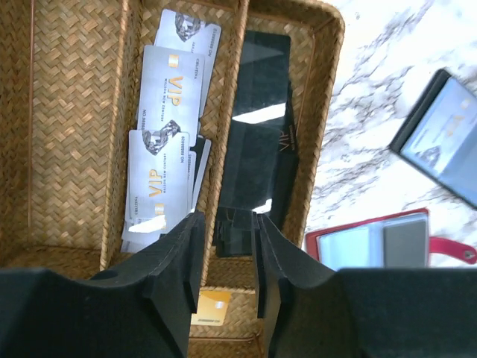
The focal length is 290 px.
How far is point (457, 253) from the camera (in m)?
0.34
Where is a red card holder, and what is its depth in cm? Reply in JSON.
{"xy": [460, 251], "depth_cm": 33.9}
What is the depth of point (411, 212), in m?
0.35
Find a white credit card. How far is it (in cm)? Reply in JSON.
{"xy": [173, 72], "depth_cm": 26.7}
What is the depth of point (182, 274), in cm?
9.7
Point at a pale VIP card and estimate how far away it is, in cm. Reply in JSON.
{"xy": [158, 165], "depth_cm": 27.7}
